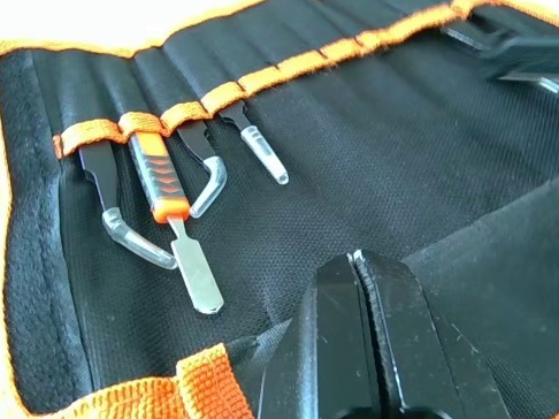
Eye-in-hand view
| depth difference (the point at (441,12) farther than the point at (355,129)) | 1.6 in |
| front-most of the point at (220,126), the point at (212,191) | the point at (212,191) |
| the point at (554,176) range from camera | 4.7 in |
